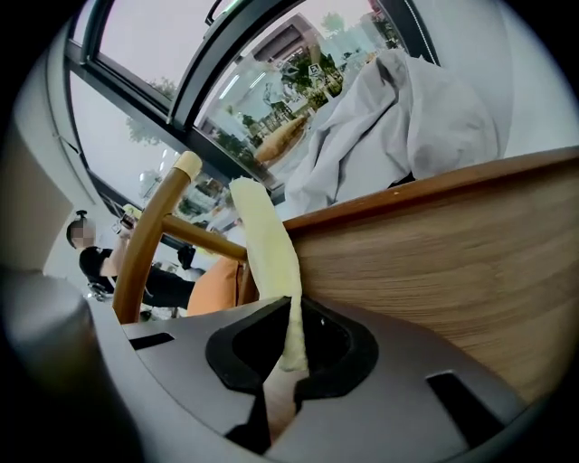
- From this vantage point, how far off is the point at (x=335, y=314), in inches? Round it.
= 3
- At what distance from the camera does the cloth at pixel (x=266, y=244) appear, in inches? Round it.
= 5
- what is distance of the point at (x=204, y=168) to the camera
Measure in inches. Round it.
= 22
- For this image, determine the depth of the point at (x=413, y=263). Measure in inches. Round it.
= 3
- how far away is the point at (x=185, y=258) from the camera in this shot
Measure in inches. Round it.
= 68
